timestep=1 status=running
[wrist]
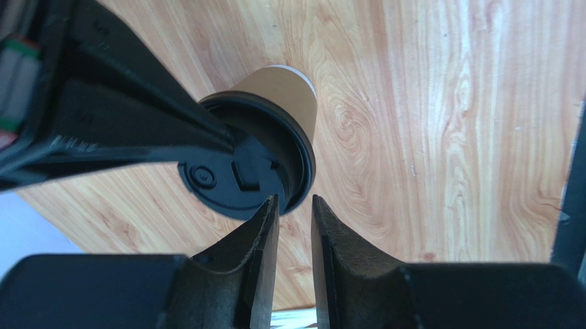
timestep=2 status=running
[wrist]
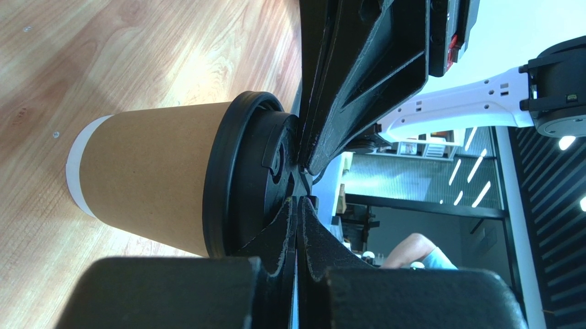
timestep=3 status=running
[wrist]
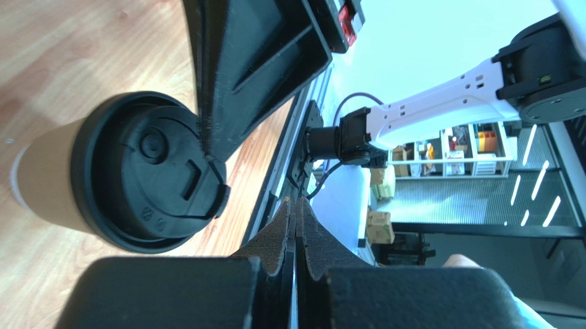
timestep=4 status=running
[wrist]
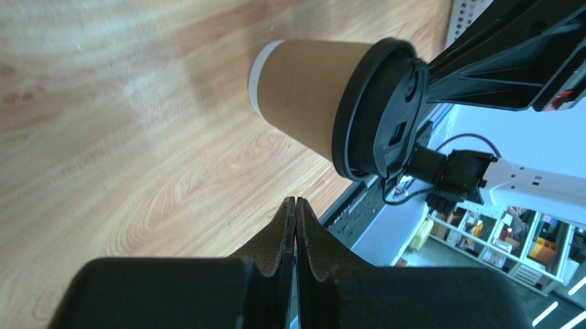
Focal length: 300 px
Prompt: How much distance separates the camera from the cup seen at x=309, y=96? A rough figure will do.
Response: Along the camera's viewing axis, the cup seen at x=309, y=96 is 174 millimeters out.

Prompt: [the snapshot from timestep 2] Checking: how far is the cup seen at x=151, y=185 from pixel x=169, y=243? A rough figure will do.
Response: The distance from the cup seen at x=151, y=185 to pixel x=169, y=243 is 30 millimeters.

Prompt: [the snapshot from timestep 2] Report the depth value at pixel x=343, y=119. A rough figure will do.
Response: The camera is separated from pixel x=343, y=119 by 147 millimeters.

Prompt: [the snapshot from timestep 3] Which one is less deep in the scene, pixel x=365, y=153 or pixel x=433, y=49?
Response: When pixel x=365, y=153 and pixel x=433, y=49 are compared by distance to the camera, the closer is pixel x=365, y=153.

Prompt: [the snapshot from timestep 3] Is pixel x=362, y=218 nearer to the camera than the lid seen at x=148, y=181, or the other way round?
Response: Weighing the lid seen at x=148, y=181 against pixel x=362, y=218 for camera distance, the nearer is the lid seen at x=148, y=181.

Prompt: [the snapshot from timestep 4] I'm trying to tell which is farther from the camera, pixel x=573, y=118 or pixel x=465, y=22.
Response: Comparing pixel x=573, y=118 with pixel x=465, y=22, the object at greater depth is pixel x=573, y=118.

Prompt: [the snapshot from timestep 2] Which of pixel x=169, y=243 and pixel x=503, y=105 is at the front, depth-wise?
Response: Of pixel x=169, y=243 and pixel x=503, y=105, the lower depth value goes to pixel x=169, y=243.

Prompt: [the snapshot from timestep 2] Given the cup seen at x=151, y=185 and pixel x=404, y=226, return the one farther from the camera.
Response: Given the cup seen at x=151, y=185 and pixel x=404, y=226, the farther one from the lens is pixel x=404, y=226.

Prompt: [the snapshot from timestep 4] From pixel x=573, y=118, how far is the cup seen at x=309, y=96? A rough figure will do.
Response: The distance separating pixel x=573, y=118 and the cup seen at x=309, y=96 is roughly 717 millimeters.

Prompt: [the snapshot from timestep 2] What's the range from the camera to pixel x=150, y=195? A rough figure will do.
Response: From the lens, pixel x=150, y=195 is about 122 millimeters away.

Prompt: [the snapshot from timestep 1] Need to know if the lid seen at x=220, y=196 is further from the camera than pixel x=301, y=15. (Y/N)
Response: N.

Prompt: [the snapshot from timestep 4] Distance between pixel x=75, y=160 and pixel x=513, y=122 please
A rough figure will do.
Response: In the real scene, pixel x=75, y=160 and pixel x=513, y=122 are separated by 844 millimeters, point to point.

